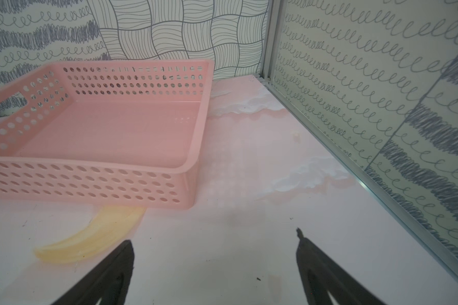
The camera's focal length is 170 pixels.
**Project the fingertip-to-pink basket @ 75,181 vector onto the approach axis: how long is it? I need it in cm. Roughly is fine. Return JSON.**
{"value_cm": 10}

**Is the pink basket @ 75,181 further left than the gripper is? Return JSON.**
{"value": true}

